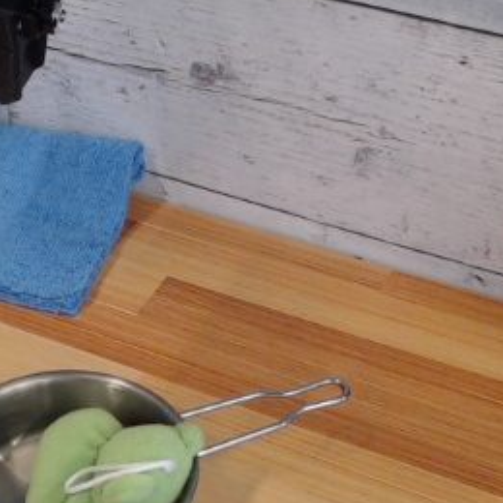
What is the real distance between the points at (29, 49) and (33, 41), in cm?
0.3
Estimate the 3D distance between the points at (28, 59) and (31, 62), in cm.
0.4
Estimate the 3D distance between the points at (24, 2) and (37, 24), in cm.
0.9
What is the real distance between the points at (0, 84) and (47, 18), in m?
0.041
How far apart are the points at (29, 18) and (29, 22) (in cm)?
0.2
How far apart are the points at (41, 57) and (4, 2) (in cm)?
4.8
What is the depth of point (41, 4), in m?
0.422
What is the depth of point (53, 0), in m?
0.423
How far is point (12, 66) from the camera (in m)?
0.440
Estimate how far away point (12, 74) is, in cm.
44.4
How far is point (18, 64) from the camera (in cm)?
44.0
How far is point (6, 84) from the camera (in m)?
0.452
